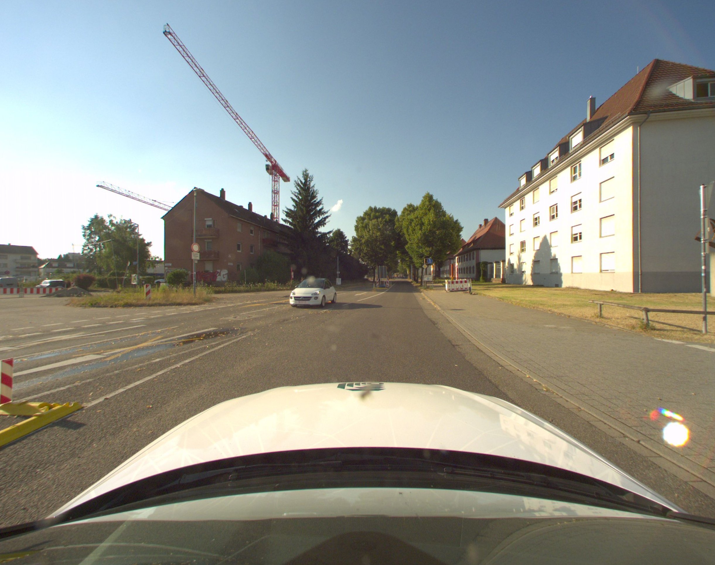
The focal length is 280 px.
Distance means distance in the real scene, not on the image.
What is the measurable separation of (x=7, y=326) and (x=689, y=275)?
114 feet

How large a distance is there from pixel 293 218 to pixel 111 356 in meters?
40.2

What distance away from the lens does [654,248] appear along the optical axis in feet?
61.2

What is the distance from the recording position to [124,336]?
24.5 feet

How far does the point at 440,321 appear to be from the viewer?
10.0 meters

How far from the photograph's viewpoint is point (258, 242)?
144 ft

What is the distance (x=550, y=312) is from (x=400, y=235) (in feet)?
169

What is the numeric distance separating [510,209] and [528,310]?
109ft

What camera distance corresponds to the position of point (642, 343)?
6.40 meters

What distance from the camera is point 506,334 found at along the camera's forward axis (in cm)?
764

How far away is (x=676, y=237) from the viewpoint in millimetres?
18422

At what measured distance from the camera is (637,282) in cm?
1882

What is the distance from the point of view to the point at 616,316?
31.5 feet

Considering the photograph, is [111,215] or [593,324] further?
[111,215]

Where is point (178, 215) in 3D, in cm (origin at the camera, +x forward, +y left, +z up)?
(3709, 2363, 867)

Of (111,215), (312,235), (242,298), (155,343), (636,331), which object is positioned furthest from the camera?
(111,215)

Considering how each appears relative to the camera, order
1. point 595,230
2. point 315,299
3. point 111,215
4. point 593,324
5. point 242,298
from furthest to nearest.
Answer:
point 111,215
point 595,230
point 242,298
point 315,299
point 593,324

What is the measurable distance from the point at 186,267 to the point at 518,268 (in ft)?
144

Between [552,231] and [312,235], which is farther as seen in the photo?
[312,235]

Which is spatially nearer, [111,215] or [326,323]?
[326,323]

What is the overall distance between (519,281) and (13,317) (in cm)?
4430

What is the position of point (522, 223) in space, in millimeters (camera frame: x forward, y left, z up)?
(36571, -21287, 7572)

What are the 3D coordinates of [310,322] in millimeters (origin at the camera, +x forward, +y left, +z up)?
(9458, 1569, -1318)
